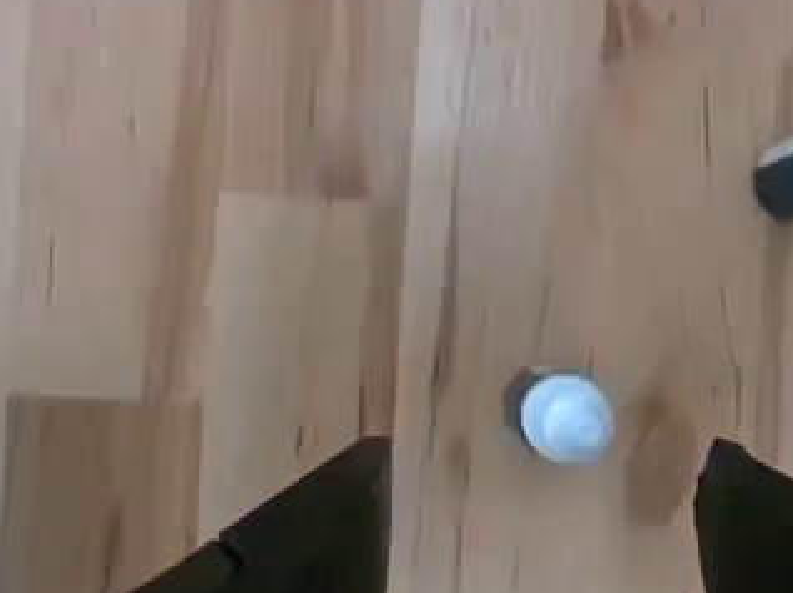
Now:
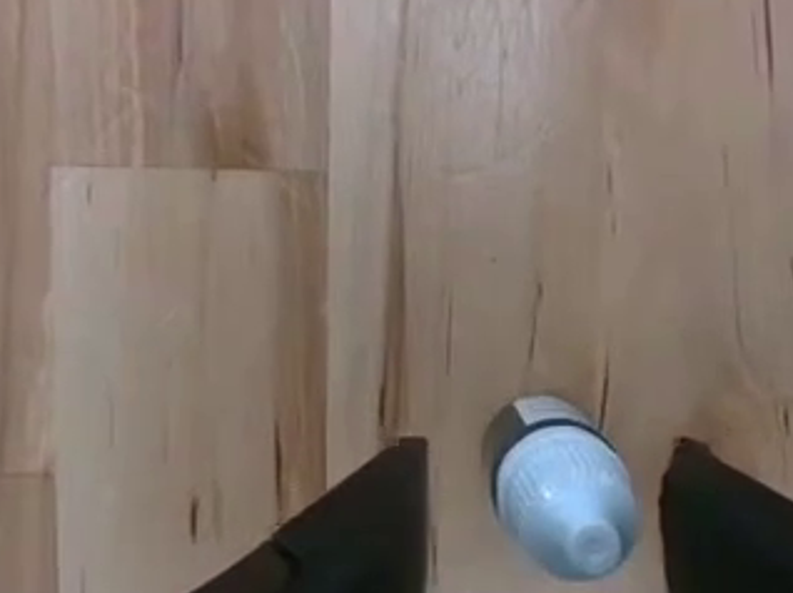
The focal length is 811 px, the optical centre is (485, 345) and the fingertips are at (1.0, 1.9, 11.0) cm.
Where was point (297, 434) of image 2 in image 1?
[376, 382]
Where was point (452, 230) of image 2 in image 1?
[490, 249]
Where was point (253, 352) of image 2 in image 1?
[348, 324]
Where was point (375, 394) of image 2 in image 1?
[432, 357]
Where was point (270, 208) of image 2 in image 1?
[366, 228]
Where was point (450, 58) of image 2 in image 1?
[494, 134]
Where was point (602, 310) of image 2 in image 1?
[590, 307]
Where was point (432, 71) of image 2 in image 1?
[482, 142]
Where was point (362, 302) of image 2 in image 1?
[426, 295]
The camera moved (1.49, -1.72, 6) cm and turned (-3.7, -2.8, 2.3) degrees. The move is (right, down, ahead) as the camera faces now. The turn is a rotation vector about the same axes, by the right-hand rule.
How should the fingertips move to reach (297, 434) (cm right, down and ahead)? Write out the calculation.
Same point in image 1: (376, 382)
Lens distortion: small
With the camera's turn undone = (376, 382) rotated by (3.7, 2.8, -2.3) degrees = (417, 333)
Disparity in x = 417 − 297 = 120 px
Pixels from centre = 417 − 485 = -68 px
Depth = (focal length × move right − pixels from centre × move ahead) ÷ disparity = (811 × 1.49 − (-68) × 6) ÷ 120 = (1208.39 − (-408)) ÷ 120 = 1616.39 ÷ 120 = 13.5 cm
Right of the camera = (x − centre x) × depth ÷ focal length = (297 − 485) × 13.5 ÷ 811 = -3.1 cm
Down from the camera = (y − centre y) × depth ÷ focal length = (434 − 345) × 13.5 ÷ 811 = 1.5 cm
From the fingertips = (right, down, depth) − fingertips = (-3.1, 1.5, 13.5) − (1.0, 1.9, 11.0) = (-4.1, -0.4, 2.5) cm
Between the fingers? no
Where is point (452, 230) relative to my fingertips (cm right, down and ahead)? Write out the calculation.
Same point in image 1: (490, 249)
Lens distortion: small
With the camera's turn undone = (490, 249) rotated by (3.7, 2.8, -2.3) degrees = (525, 194)
Disparity in x = 525 − 452 = 73 px
Pixels from centre = 525 − 485 = 40 px
Depth = (focal length × move right − pixels from centre × move ahead) ÷ disparity = (811 × 1.49 − 40 × 6) ÷ 73 = (1208.39 − 240) ÷ 73 = 968.39 ÷ 73 = 13.3 cm
Right of the camera = (x − centre x) × depth ÷ focal length = (452 − 485) × 13.3 ÷ 811 = -0.5 cm
Down from the camera = (y − centre y) × depth ÷ focal length = (230 − 345) × 13.3 ÷ 811 = -1.9 cm
From the fingertips = (right, down, depth) − fingertips = (-0.5, -1.9, 13.3) − (1.0, 1.9, 11.0) = (-1.5, -3.8, 2.3) cm
Between the fingers? no
